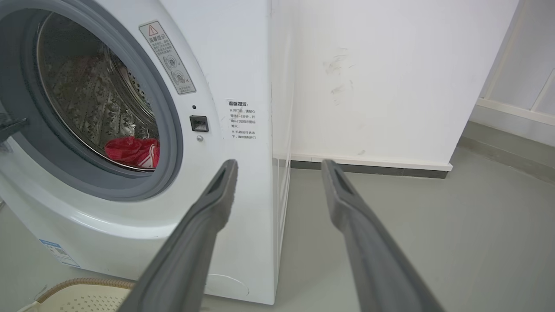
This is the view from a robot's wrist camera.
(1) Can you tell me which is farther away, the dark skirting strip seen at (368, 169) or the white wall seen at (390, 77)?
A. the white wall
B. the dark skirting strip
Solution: B
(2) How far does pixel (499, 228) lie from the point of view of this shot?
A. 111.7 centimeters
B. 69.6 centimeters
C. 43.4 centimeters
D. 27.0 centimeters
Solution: B
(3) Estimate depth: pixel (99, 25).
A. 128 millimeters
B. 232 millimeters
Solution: B
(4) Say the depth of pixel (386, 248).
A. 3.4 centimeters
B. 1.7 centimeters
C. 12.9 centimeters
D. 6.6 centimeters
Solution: D
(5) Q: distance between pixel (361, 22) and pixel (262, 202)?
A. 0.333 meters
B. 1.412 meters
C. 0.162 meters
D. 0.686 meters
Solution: D
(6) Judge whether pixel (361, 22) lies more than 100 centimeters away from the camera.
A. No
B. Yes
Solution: A
